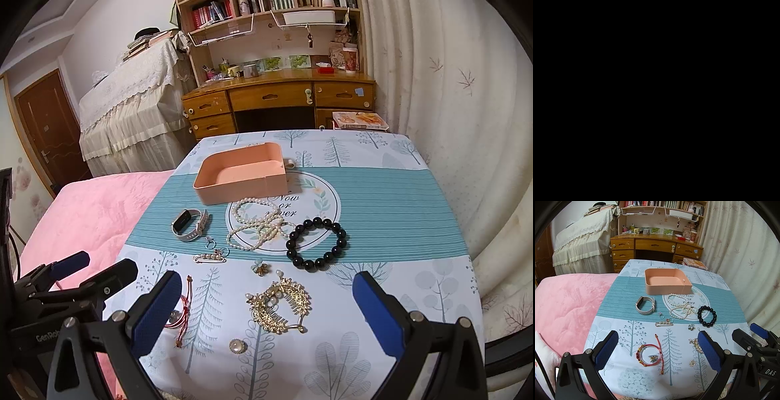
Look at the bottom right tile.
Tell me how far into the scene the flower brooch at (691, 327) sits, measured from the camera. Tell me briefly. I'd estimate 27.3 cm.
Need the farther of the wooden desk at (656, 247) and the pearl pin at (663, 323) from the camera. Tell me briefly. The wooden desk is the more distant one.
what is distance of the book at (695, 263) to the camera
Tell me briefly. Looks like 87.1 cm.
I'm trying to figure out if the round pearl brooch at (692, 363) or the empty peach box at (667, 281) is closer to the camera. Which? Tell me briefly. The round pearl brooch is nearer.
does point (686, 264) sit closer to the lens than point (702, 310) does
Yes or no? no
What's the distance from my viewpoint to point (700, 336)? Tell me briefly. Roughly 10.6 cm.
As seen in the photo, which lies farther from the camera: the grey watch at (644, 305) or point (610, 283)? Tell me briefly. The farther one is point (610, 283).
